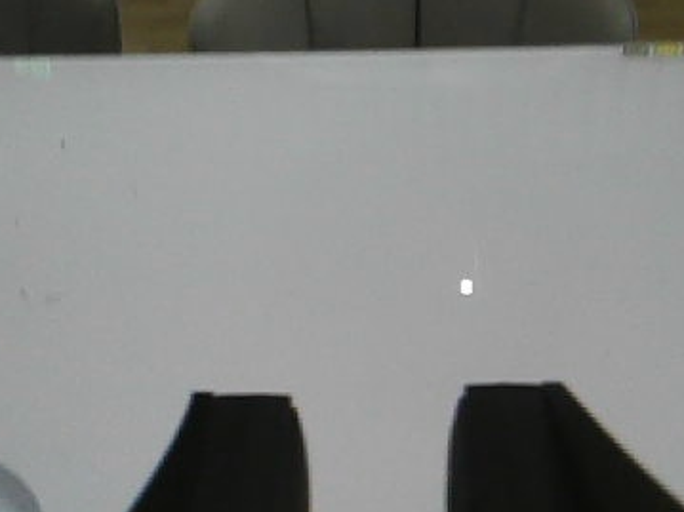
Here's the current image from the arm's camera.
| depth of the spot at (559, 290) | 0.595 meters |
| distant one of the spot at (669, 176), the spot at (39, 12) | the spot at (39, 12) |
| the spot at (330, 482) vs the spot at (555, 444) farther | the spot at (330, 482) |
| estimated depth of the spot at (603, 216) | 0.664 meters |
| the spot at (481, 412) z-depth | 0.108 meters |
